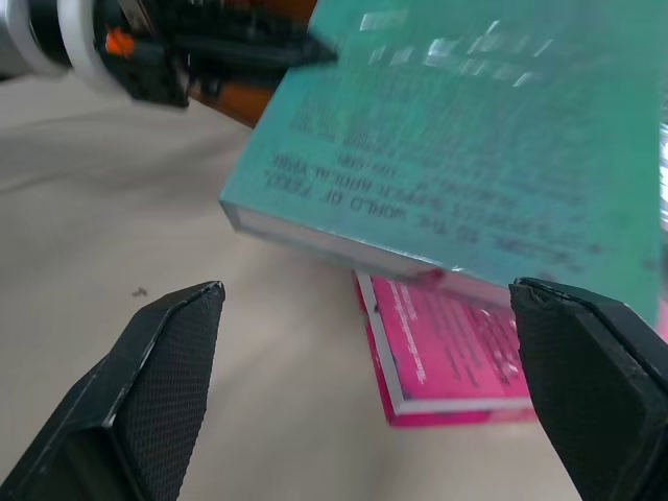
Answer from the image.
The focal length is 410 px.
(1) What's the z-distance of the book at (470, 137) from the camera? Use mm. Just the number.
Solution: 163
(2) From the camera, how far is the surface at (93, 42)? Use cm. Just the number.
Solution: 18.0
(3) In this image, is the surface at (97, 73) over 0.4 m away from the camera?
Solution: No.
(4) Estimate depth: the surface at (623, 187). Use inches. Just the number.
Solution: 5.9
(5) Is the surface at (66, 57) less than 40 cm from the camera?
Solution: Yes.
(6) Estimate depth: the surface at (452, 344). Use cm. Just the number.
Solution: 22.4
